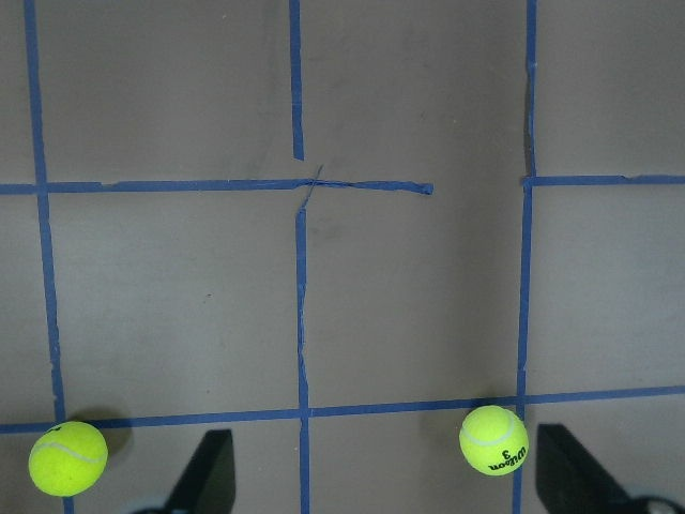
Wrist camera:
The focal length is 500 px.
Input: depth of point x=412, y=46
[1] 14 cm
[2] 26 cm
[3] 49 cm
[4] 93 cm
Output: 3
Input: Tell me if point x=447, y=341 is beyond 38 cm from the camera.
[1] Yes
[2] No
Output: 1
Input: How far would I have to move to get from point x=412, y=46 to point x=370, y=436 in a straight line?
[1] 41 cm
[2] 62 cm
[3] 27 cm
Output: 1
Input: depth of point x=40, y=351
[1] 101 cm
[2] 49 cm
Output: 2
